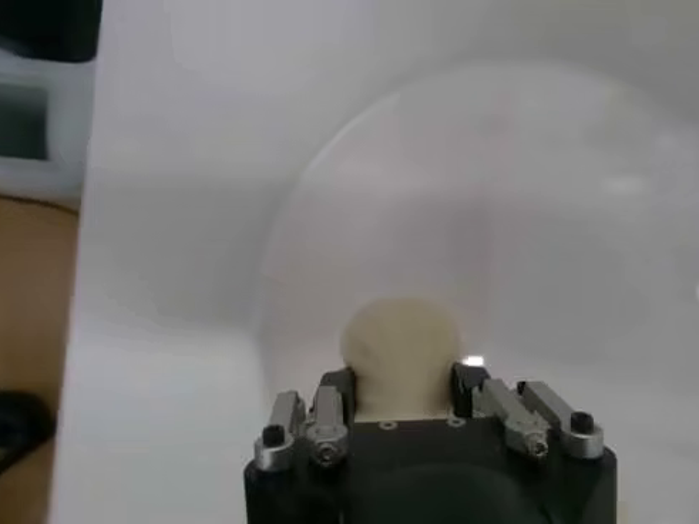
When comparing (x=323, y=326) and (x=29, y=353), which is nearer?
(x=323, y=326)

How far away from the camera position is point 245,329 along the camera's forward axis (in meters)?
0.297

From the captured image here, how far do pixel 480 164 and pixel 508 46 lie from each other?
3.36 inches

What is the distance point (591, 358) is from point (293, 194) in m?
0.220

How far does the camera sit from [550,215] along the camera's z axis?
0.959 ft

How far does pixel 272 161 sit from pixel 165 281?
0.327ft

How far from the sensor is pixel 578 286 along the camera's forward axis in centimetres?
29.5

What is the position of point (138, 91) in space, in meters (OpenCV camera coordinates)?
(-0.131, -0.106, 0.302)

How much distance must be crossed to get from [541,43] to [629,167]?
100 mm

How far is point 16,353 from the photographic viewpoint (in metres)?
0.993

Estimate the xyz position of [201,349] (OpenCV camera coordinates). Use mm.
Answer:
(-91, 54, 297)

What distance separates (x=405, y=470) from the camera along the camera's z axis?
13.7 cm

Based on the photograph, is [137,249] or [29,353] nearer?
[137,249]

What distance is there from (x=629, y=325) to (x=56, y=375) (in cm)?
106.7

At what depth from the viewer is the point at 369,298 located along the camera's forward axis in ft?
0.966

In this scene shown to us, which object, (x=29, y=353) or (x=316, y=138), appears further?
(x=29, y=353)

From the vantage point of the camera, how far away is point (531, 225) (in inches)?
11.52

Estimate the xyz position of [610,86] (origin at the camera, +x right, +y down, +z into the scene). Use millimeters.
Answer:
(174, -117, 301)

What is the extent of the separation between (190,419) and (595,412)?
26.0 centimetres

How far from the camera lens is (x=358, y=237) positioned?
0.293 meters

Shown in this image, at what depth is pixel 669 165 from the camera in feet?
0.974
